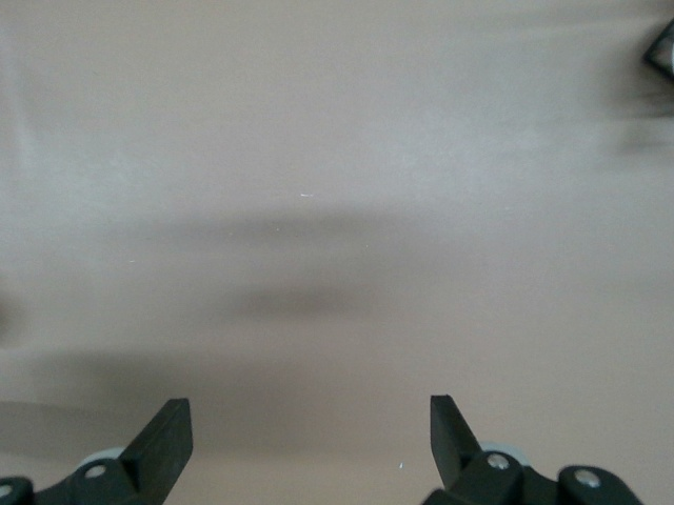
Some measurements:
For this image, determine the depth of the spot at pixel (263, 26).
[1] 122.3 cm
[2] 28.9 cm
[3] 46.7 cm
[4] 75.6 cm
[3]

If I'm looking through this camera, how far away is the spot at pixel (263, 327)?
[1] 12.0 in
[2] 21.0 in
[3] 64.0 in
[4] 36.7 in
[2]

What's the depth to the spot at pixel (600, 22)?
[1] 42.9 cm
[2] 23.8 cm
[1]

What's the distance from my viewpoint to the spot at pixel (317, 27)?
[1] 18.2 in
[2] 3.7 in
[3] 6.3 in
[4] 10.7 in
[1]

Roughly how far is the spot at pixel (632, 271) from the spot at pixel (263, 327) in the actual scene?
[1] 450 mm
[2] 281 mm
[1]

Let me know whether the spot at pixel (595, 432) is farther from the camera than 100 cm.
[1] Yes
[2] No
[2]

